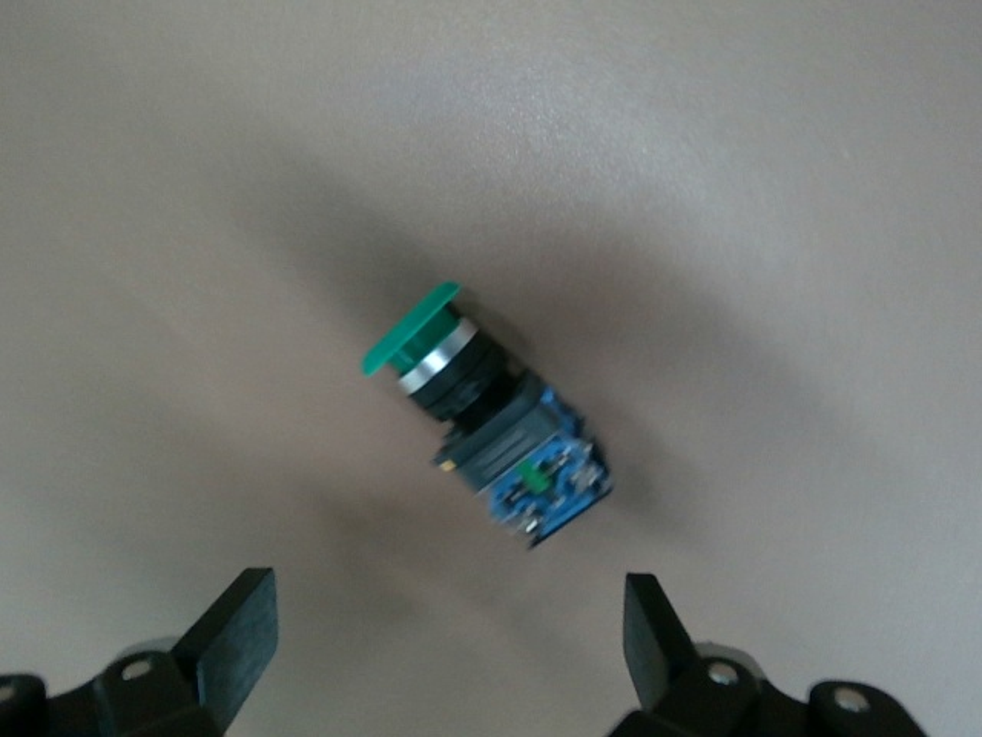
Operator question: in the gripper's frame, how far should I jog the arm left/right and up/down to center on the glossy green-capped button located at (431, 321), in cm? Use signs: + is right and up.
-0.7, 7.3

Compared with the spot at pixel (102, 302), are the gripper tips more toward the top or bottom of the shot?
bottom

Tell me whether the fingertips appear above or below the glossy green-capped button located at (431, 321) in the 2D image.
below

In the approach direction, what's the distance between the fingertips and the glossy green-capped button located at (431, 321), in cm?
1.2

